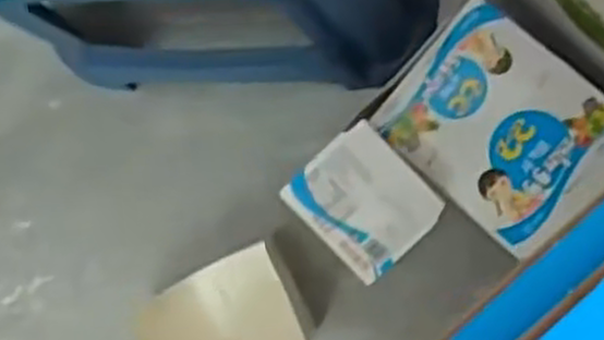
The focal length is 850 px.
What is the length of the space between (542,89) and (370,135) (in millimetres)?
142

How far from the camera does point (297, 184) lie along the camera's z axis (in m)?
0.681

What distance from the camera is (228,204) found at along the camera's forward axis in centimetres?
84.5

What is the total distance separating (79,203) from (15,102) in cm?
11.4

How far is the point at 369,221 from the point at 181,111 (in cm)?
24.7

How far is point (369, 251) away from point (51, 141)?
1.179ft

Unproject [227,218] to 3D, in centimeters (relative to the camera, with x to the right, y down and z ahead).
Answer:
(-7.3, 4.8, 84.8)

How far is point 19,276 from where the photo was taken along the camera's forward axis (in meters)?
0.876

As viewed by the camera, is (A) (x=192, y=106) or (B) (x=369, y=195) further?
(A) (x=192, y=106)

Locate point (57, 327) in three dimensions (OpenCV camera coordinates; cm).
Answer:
(-24.5, 15.8, 86.9)

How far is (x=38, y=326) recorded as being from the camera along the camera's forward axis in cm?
87.2

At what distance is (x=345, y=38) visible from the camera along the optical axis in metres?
0.695

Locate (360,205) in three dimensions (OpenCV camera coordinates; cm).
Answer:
(4.7, 2.8, 67.7)

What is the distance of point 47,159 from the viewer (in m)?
0.861

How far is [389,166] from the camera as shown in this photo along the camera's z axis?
672mm

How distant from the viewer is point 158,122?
32.98 inches

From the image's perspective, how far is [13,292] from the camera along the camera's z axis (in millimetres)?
876

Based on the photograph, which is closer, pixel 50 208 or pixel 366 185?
pixel 366 185

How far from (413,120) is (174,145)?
0.848 ft

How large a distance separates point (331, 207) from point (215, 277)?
0.652ft

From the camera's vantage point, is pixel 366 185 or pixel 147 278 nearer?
pixel 366 185
